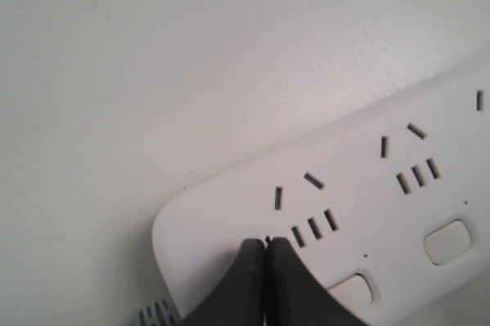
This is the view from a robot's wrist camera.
Advance the TCP 40 mm along its approach direction: would it remain short of the power strip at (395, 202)? Write 1 for yes and 0 for no.
0
Does the direction the gripper faces take it within 30 mm of the power strip? Write 1 for yes and 0 for no.
0
